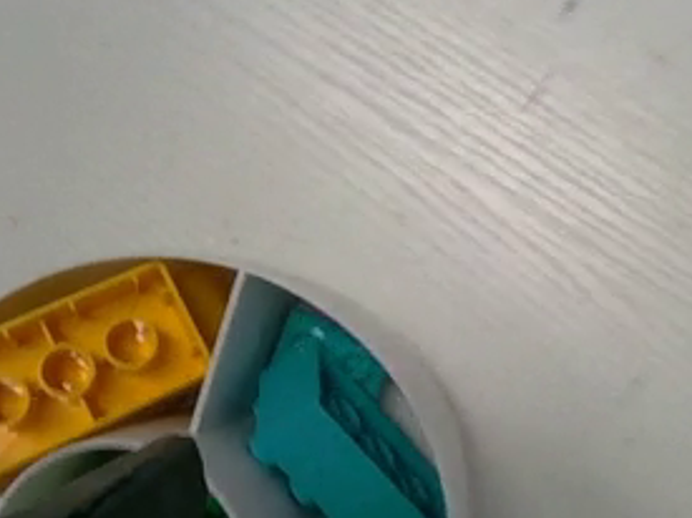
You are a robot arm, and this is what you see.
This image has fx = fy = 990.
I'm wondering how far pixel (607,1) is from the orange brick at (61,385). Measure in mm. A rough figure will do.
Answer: Straight line: 208 millimetres.
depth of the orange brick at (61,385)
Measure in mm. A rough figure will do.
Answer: 246 millimetres or so.
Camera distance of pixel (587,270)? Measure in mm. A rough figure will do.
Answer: About 322 millimetres from the camera.
